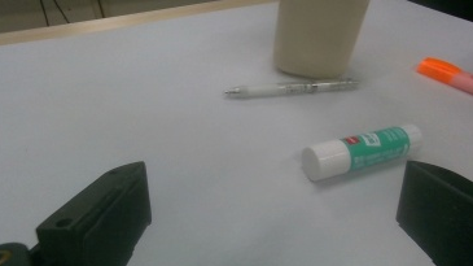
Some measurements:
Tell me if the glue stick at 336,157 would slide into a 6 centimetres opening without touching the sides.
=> Yes
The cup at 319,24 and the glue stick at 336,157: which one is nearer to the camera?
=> The glue stick
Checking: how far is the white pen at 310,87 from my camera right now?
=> 28.7 centimetres
